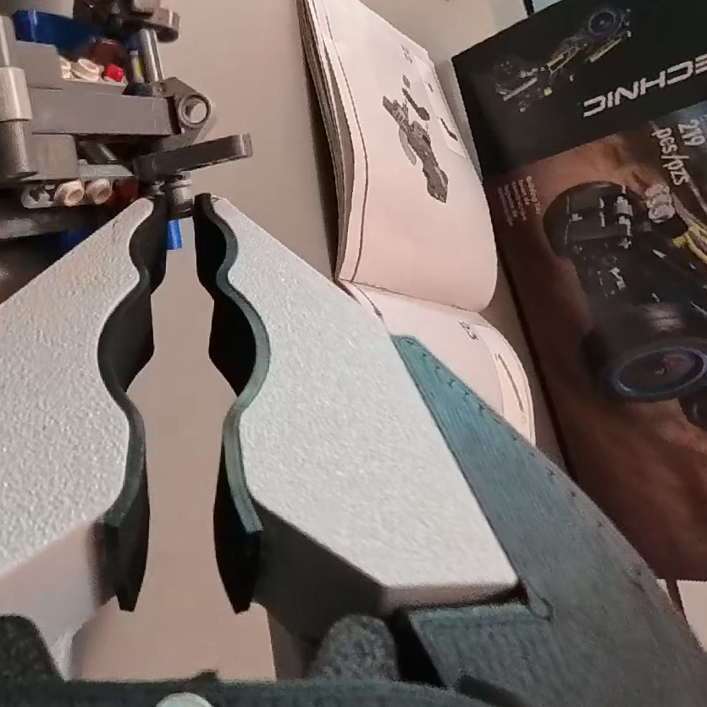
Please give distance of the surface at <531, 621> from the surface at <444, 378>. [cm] approximately 3.2 centimeters
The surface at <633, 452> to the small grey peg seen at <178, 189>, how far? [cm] approximately 27.1 centimeters
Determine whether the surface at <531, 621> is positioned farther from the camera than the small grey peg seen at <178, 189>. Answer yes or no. no
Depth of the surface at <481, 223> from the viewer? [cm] approximately 30.9 centimeters
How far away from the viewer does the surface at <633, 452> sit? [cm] approximately 34.5 centimeters
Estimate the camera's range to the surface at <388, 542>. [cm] approximately 7.4 centimeters
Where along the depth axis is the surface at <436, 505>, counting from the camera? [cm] approximately 7.8 centimeters
